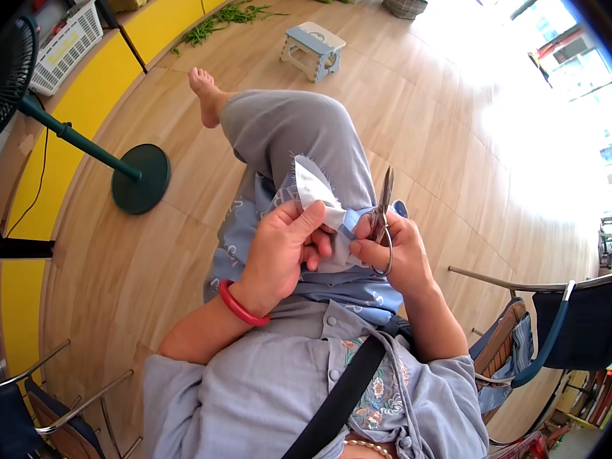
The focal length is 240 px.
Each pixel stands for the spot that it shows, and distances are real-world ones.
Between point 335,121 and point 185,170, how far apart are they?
30.16 inches

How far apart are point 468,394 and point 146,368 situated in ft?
1.434

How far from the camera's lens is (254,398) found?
6.82 inches

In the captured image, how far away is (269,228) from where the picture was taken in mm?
236

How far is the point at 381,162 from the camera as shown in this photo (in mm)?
966

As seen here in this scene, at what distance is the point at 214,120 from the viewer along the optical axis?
1.656 feet

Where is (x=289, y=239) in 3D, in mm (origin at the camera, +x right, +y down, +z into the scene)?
(-16, 9, 228)

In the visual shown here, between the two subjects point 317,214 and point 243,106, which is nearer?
point 317,214

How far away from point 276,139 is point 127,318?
973 mm

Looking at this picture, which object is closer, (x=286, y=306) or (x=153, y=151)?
(x=286, y=306)

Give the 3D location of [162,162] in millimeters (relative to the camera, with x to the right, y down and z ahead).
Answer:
(-577, -282, 791)

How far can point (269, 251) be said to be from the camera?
223 mm

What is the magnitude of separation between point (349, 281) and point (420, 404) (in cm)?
19.2

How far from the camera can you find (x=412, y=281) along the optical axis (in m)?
0.232

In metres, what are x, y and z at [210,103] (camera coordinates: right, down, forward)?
(-0.231, -0.318, 0.485)

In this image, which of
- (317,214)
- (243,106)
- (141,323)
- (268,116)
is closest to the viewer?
(317,214)

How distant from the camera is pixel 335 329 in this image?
0.273 metres

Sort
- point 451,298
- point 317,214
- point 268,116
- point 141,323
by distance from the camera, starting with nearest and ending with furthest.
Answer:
point 317,214 < point 268,116 < point 141,323 < point 451,298

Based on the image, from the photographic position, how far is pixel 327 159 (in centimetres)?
28.1

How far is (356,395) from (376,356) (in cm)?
5.8

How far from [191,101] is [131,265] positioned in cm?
74.0

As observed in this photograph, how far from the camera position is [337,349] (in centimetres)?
23.1

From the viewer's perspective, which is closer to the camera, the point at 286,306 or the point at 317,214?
the point at 317,214
